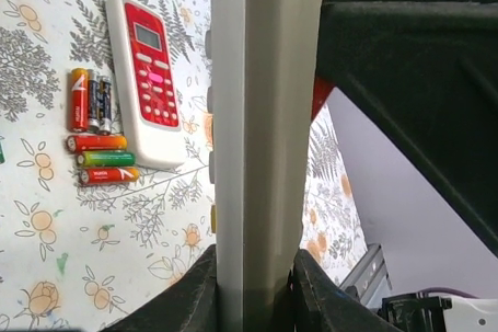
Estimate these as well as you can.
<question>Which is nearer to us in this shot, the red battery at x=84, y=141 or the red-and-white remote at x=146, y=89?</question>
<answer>red battery</answer>
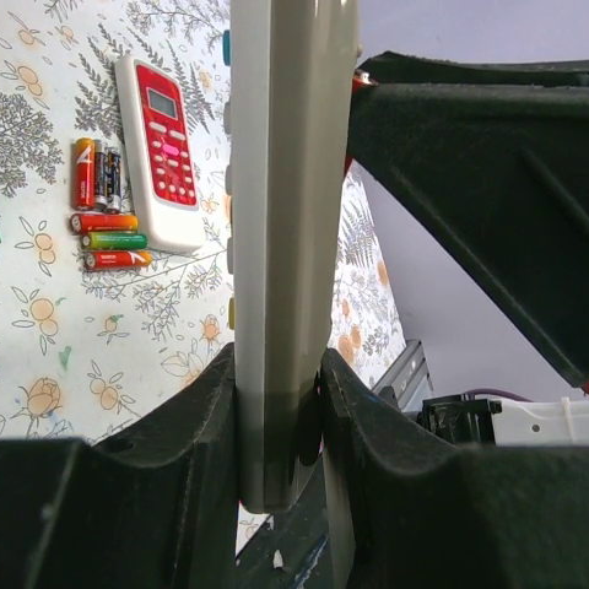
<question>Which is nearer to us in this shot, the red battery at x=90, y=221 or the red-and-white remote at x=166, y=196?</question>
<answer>red battery</answer>
